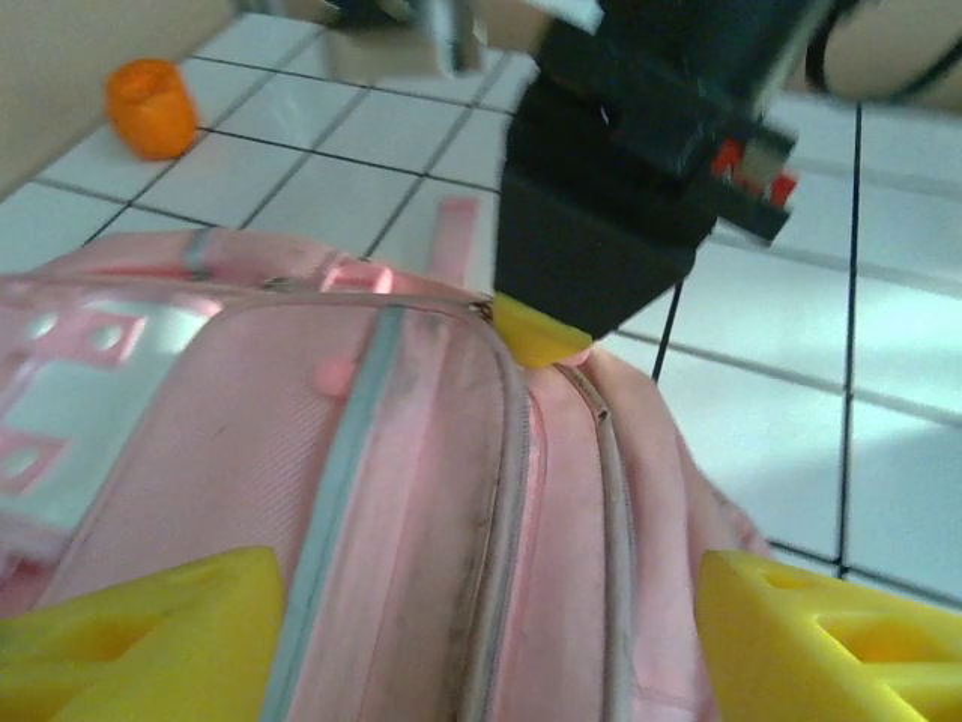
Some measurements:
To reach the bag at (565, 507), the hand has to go right.
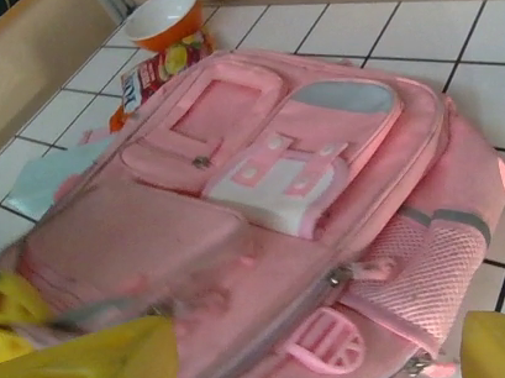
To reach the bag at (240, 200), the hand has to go left.
